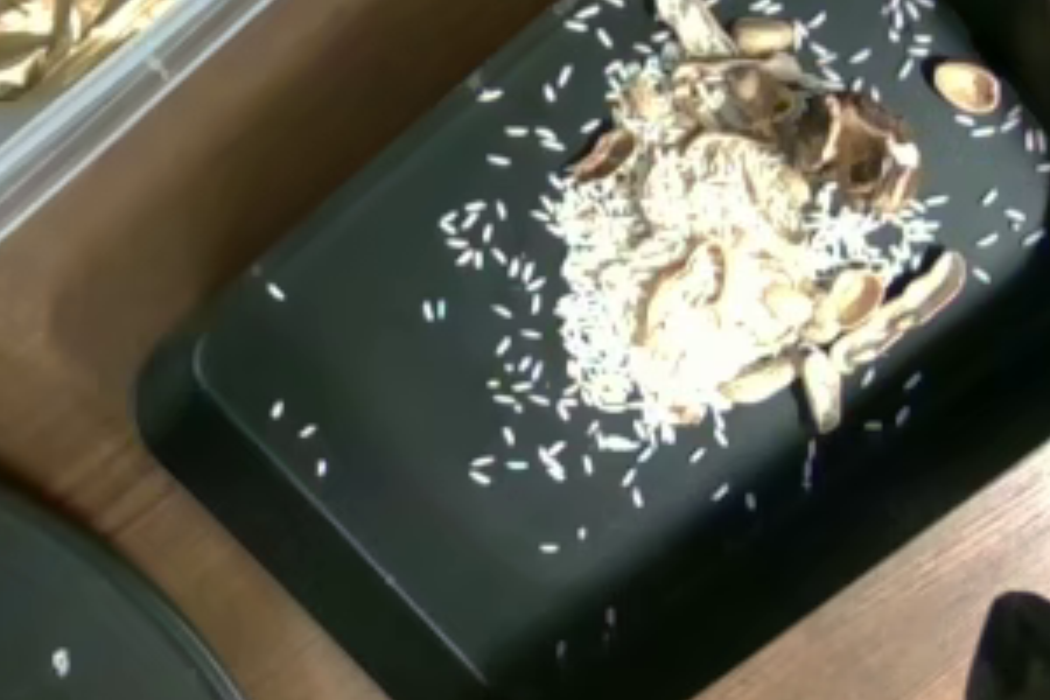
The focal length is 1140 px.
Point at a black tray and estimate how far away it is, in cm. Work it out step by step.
Position in the image: (540, 603)
Edge pixels: (483, 69), (881, 558)
Size in the image = sqrt((881 - 483)^2 + (558 - 69)^2) = 630 px
Actual size ≈ 19.1 cm
Distance from the camera = focal length * actual size / size in the image = 1140 * 19.1 / 630 = 34.6 cm
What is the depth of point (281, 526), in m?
0.368
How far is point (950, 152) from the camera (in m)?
0.343
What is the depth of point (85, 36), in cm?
31.6
